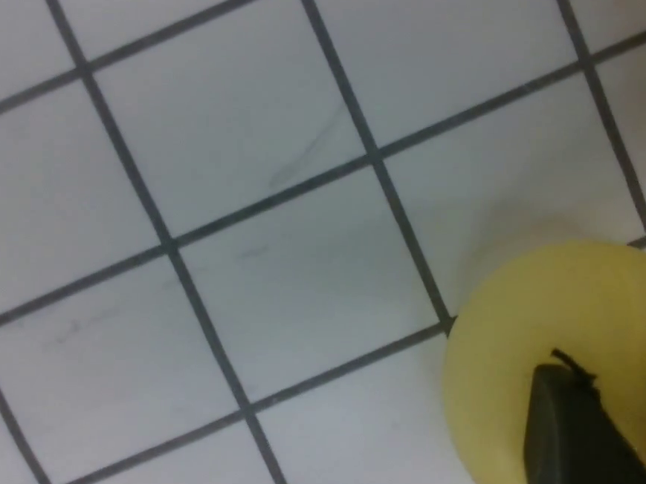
Prompt: For this image, determine the depth of the pale yellow bun @ (581, 299). I need it in cm.
Response: about 11.4 cm

Prompt: For this image, determine the depth of the point at (546, 87). I need it in cm.
Response: about 14.0 cm

Prompt: For this image, determine the depth of the point at (323, 29). I need it in cm.
Response: about 14.0 cm

Prompt: For this image, determine the depth of the point at (377, 297). I need it in cm.
Response: about 14.4 cm

